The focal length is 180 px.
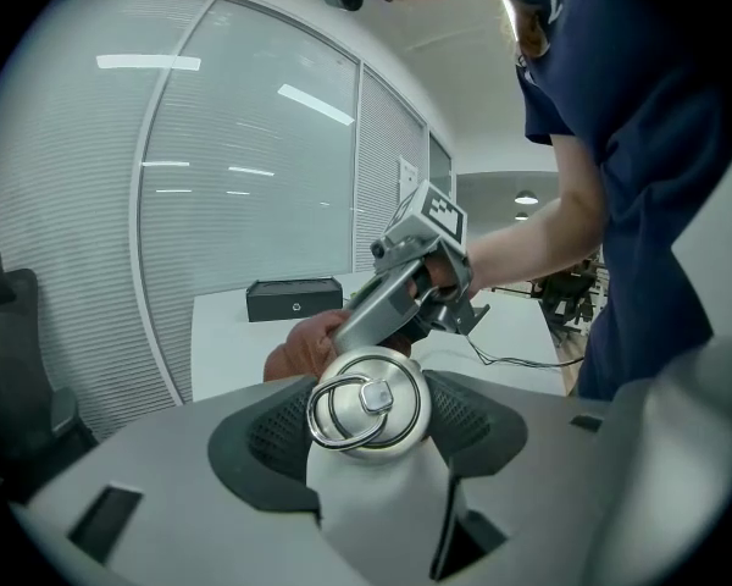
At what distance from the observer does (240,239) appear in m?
0.701

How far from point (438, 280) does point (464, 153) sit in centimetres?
333.1

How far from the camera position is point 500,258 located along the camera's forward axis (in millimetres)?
180

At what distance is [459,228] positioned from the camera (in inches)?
6.60

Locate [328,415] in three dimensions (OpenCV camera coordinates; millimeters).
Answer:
(-19, 63, 85)

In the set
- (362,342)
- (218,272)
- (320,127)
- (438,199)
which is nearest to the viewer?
(362,342)

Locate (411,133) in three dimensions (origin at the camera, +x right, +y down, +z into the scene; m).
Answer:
(0.445, -1.567, 1.430)

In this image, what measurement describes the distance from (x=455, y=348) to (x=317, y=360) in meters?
0.304

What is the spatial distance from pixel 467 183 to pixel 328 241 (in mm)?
2697

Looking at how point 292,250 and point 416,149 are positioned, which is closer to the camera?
point 292,250

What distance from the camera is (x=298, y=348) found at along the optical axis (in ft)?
0.441

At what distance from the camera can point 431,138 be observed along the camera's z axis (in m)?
1.758

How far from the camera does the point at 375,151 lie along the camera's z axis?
1.142 metres

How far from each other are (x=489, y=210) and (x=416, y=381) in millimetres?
3186

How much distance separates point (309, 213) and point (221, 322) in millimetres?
716

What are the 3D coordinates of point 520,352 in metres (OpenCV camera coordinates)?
(0.316, 0.125, 0.305)

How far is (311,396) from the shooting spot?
80 millimetres

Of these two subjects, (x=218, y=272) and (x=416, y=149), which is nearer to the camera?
(x=218, y=272)

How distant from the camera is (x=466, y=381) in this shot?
0.070 meters

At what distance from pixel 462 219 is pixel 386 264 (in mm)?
99

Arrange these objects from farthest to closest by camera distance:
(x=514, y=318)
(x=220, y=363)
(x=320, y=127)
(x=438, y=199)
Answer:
(x=320, y=127) > (x=514, y=318) > (x=220, y=363) > (x=438, y=199)

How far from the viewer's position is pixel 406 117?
1.333 m

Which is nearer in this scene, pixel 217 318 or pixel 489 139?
pixel 217 318
